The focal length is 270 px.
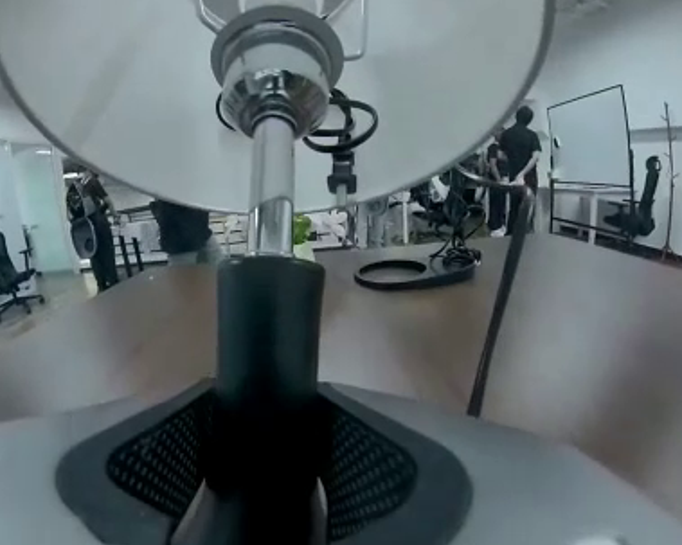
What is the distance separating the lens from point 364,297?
40.8 centimetres

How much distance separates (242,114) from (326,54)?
0.051 meters

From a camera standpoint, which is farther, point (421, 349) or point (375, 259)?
point (375, 259)

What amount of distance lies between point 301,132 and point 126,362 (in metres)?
0.302

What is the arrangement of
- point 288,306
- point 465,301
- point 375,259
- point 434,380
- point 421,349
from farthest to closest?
point 375,259
point 465,301
point 421,349
point 434,380
point 288,306

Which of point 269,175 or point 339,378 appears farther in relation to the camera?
point 339,378

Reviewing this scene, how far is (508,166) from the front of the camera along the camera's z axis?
2970mm

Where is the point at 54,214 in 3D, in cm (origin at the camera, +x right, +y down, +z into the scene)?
(-475.9, -92.8, 293.1)

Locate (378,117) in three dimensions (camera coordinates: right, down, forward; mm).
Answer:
(26, -93, 154)

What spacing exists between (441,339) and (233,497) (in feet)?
0.825

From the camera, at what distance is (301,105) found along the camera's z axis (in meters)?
0.102

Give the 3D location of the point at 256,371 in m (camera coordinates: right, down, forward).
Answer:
(-0.027, 0.034, 0.086)

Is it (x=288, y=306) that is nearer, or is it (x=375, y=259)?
(x=288, y=306)

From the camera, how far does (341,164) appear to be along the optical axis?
0.542 ft

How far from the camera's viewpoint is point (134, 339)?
0.283 m

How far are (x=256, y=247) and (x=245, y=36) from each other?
0.332ft

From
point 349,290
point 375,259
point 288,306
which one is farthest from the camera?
point 375,259

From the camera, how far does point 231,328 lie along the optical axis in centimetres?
8.7

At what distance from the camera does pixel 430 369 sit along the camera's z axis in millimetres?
243

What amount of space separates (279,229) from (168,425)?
75 millimetres

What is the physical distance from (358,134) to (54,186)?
554.3 cm

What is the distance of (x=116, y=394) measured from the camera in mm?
187

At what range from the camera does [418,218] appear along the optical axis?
12.828 ft
